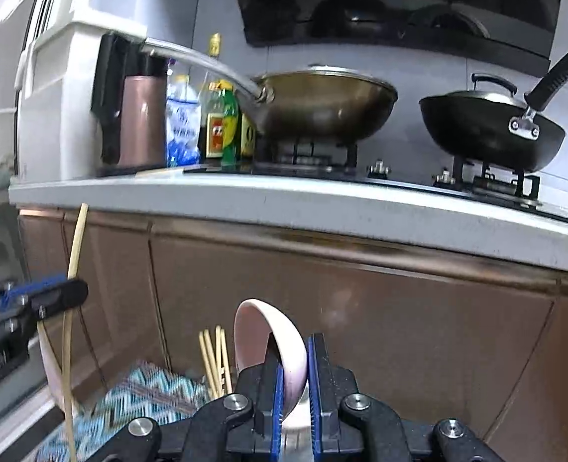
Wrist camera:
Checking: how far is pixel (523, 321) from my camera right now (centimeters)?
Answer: about 28.1 centimeters
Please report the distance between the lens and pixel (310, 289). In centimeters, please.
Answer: about 36.3 centimeters
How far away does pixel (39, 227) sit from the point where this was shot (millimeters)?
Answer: about 545 millimeters
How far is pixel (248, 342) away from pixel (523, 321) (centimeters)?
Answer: about 35.1 centimeters
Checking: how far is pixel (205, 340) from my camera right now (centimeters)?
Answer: about 32.2 centimeters
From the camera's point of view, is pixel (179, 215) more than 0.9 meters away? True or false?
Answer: false
